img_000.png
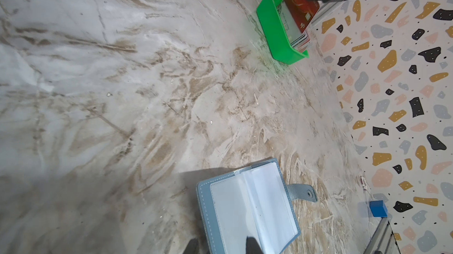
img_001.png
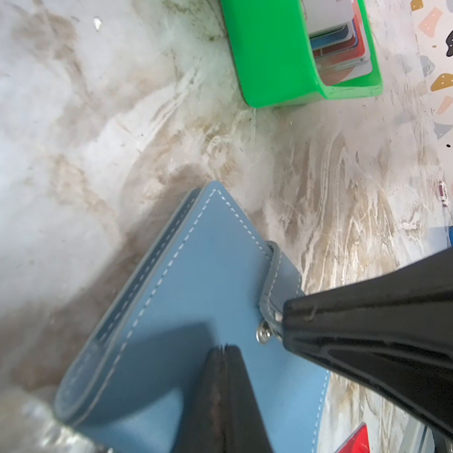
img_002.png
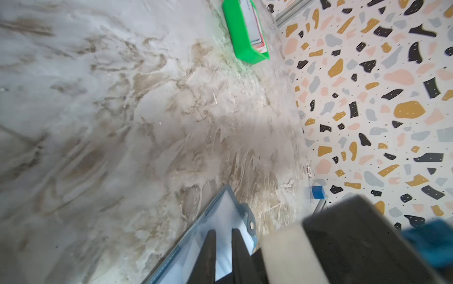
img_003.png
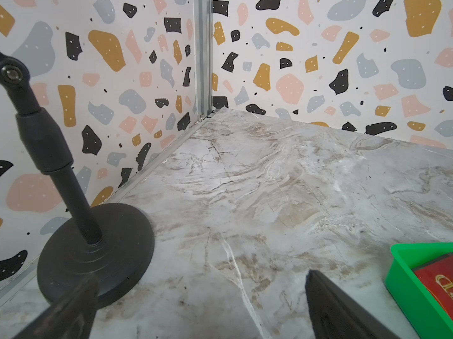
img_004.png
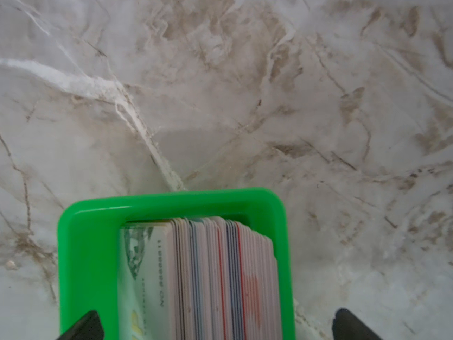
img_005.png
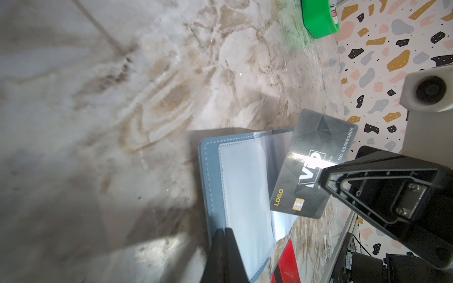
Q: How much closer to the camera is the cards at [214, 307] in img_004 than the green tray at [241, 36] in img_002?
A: 22.0 centimetres
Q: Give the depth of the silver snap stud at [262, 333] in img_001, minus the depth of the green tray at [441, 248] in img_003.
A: -8.5 centimetres
